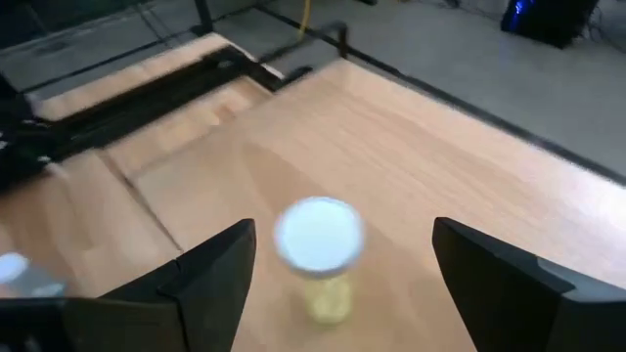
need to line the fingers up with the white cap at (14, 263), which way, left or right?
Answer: left
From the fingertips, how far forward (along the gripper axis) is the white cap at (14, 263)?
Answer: 12.7 centimetres
